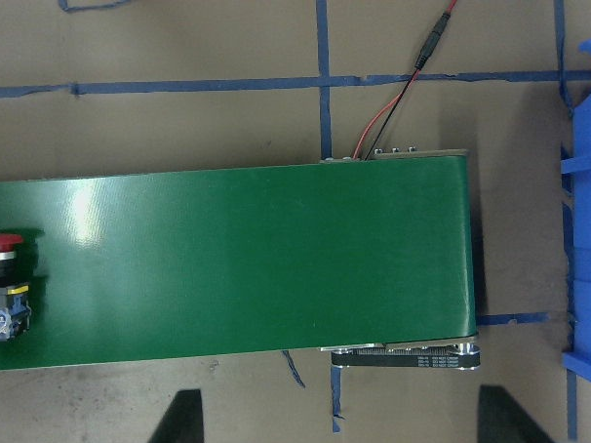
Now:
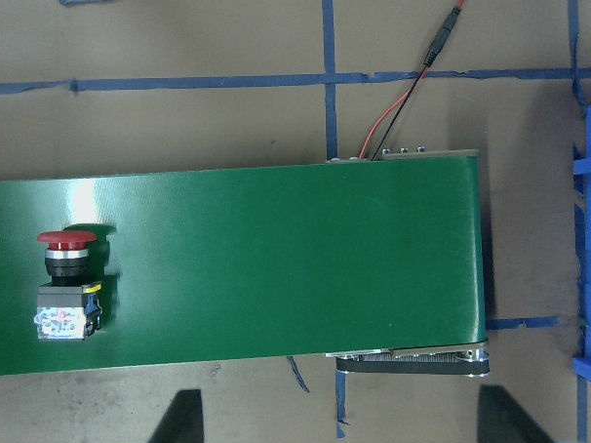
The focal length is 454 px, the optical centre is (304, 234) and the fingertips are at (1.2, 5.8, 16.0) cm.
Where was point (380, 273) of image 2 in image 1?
[373, 269]
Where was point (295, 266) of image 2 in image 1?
[288, 263]
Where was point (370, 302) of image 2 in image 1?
[362, 298]
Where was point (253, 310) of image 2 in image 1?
[248, 306]
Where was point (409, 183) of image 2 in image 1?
[400, 182]
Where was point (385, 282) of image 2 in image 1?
[377, 278]
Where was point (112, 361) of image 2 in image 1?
[106, 357]
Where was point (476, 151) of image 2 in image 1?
[466, 151]
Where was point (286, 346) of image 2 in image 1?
[281, 340]
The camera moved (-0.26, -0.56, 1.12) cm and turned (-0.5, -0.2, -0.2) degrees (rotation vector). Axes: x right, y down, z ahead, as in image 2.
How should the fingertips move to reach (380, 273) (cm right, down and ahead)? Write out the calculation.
Match in image 1: (373, 269)
Lens distortion: small
Corrected for the turn = (373, 269) rotated by (0.5, 0.2, 0.2) degrees = (374, 265)
Parallax in y = 265 − 273 = -8 px, too small to triangulate
Depth by eye ≈ 36.3 cm
Right of the camera = (x − centre x) × depth / focal length = (380 − 304) × 36.3 / 454 = 6.1 cm
Down from the camera = (y − centre y) × depth / focal length = (273 − 234) × 36.3 / 454 = 3.1 cm
Offset = (right, down, depth) − fingertips = (6.1, 3.1, 36.3) − (1.2, 5.8, 16.0) = (4.9, -2.7, 20.3) cm
Would the fingertips close on that exact spot? no
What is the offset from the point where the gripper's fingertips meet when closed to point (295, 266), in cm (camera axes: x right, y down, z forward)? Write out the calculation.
Match in image 1: (288, 263)
Lens distortion: small
Corrected for the turn = (288, 263) rotated by (0.5, 0.2, 0.2) degrees = (290, 259)
Parallax in y = 259 − 266 = -7 px, too small to triangulate
Depth by eye ≈ 36.0 cm
Right of the camera = (x − centre x) × depth / focal length = (295 − 304) × 36.0 / 454 = -0.7 cm
Down from the camera = (y − centre y) × depth / focal length = (266 − 234) × 36.0 / 454 = 2.5 cm
Offset = (right, down, depth) − fingertips = (-0.7, 2.5, 36.0) − (1.2, 5.8, 16.0) = (-1.9, -3.3, 20.0) cm
Would the fingertips close on that exact spot? no
